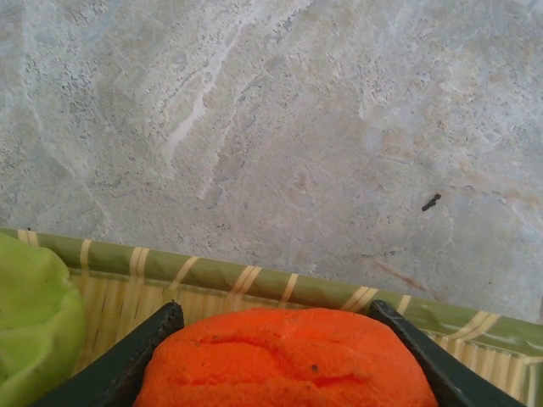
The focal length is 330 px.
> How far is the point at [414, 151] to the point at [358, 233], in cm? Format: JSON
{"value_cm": 4.0}
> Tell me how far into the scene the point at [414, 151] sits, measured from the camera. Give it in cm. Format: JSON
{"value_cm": 12.7}
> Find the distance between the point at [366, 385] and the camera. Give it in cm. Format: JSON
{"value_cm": 6.1}
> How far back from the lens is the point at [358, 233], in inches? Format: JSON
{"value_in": 4.6}
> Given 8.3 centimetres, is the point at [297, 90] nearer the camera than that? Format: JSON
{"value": false}
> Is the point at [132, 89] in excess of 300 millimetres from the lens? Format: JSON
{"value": false}
